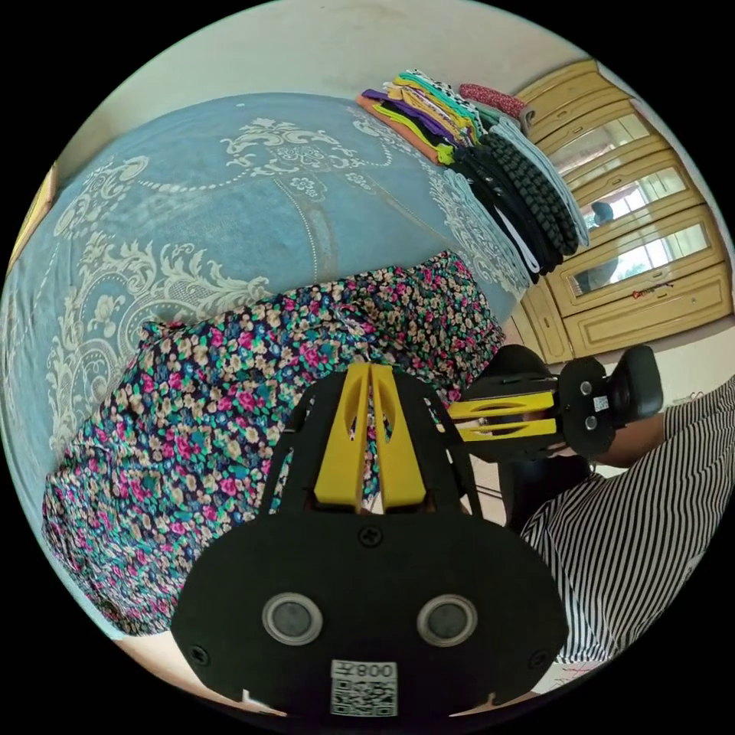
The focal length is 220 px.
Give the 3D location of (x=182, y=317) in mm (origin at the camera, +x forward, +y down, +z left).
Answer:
(165, -59, 194)

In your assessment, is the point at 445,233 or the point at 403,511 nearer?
the point at 403,511

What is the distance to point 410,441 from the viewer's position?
7.9 cm

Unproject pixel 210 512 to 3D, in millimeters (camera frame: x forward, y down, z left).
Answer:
(140, 126, 149)

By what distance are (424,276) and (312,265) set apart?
0.499 ft

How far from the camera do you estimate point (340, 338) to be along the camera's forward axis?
223 millimetres

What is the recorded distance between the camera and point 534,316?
1360mm

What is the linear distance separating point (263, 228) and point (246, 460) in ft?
0.873

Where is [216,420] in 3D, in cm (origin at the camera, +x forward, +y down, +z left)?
(16.0, 4.1, 13.8)

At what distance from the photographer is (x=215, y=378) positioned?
0.538 ft

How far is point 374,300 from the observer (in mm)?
243

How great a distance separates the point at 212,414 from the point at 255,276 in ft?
0.498

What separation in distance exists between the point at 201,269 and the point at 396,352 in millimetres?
243

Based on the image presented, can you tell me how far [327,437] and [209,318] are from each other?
0.641ft

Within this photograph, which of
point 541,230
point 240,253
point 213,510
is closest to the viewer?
point 213,510

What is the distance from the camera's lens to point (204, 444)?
15.3cm

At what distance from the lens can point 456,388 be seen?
26.7cm

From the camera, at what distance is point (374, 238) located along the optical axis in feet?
0.942

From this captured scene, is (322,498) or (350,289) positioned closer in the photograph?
(322,498)

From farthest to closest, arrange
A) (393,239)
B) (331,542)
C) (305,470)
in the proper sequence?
(393,239), (305,470), (331,542)

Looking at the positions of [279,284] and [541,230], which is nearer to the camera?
[279,284]

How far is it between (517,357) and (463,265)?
19.1cm

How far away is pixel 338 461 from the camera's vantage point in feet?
0.238
